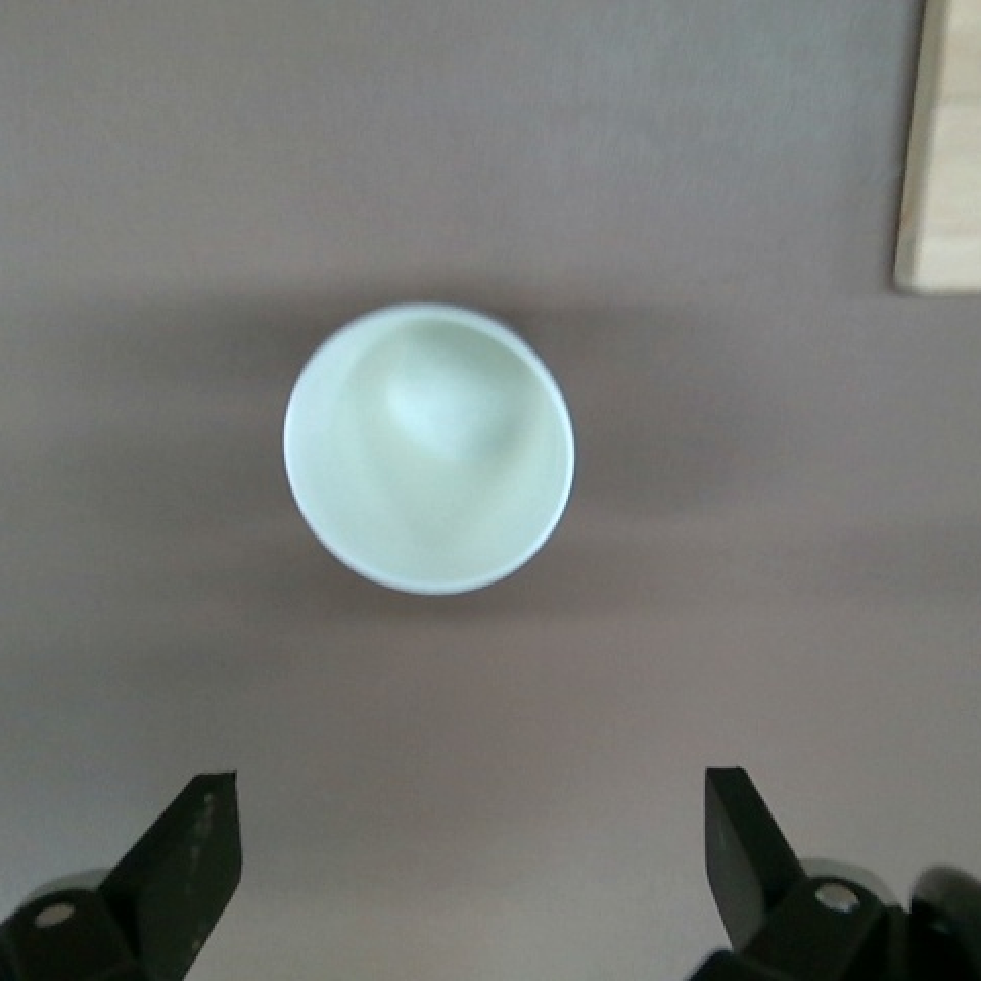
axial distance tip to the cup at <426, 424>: 12.0cm.
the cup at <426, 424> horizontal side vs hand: Left.
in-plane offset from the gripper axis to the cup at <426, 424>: Left: 2.2cm, up: 7.1cm.
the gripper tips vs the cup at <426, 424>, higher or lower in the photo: Lower.
